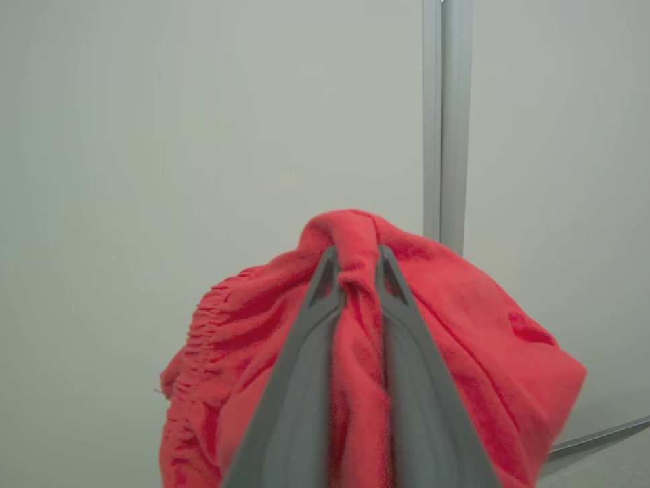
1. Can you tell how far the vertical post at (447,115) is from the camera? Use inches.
About 17.4 inches.
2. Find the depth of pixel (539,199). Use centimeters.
That's 48.8 centimeters.
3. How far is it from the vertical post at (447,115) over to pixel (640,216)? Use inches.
About 16.7 inches, straight-line.
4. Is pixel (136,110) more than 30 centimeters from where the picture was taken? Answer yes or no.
Yes
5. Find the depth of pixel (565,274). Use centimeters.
Estimated at 53.5 centimeters.
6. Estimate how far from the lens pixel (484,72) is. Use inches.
Approximately 16.7 inches.
